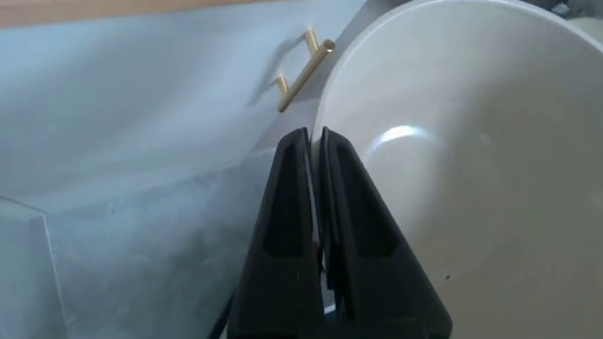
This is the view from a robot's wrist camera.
Question: I need to know which is nearer the camera, pixel (570, 135) or pixel (109, 102). Use a full sentence.
Answer: Measured from the camera, the closer of pixel (570, 135) and pixel (109, 102) is pixel (570, 135).

Question: Between pixel (472, 223) and pixel (221, 72), which is nearer the lens? Use a full sentence.
Answer: For pixel (221, 72) versus pixel (472, 223), closer to the camera is pixel (472, 223).

Question: distance camera pixel (465, 27)
Use a full sentence.
Answer: From where the picture was taken, pixel (465, 27) is about 147 millimeters away.

Question: Depth estimate for pixel (564, 134), please. Use a full sentence.
Answer: The distance between the camera and pixel (564, 134) comes out to 165 millimeters.

Question: Camera distance of pixel (574, 277)? Tell me briefly.
Answer: Pixel (574, 277) lies at roughly 156 millimeters from the camera.

